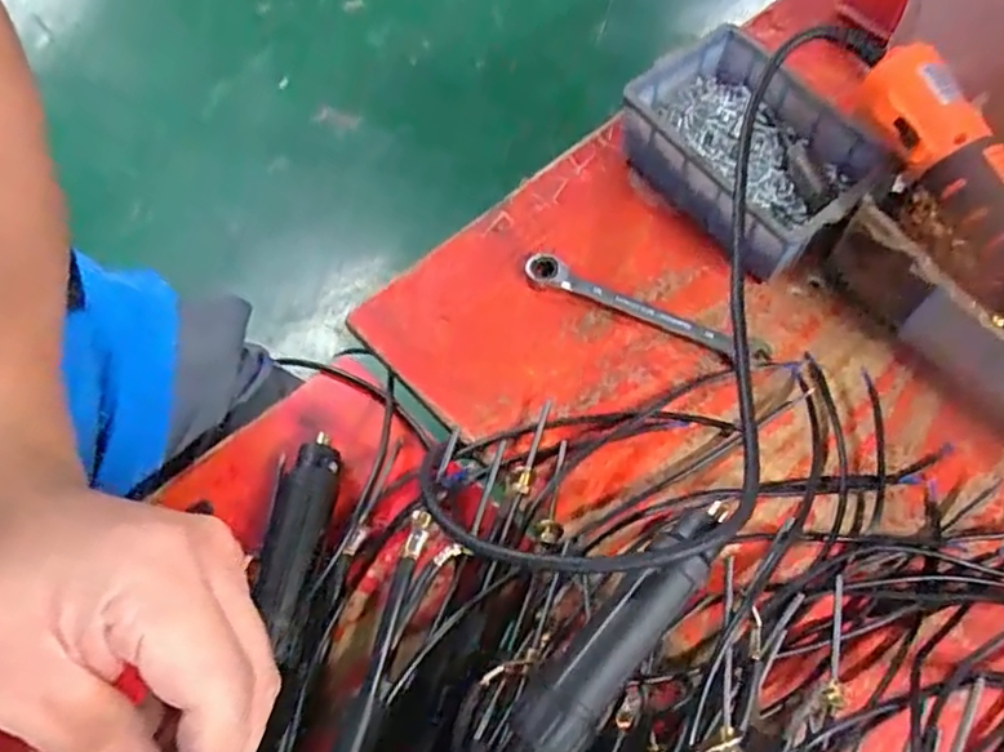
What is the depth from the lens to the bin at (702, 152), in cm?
45.5
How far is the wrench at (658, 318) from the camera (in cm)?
43.3
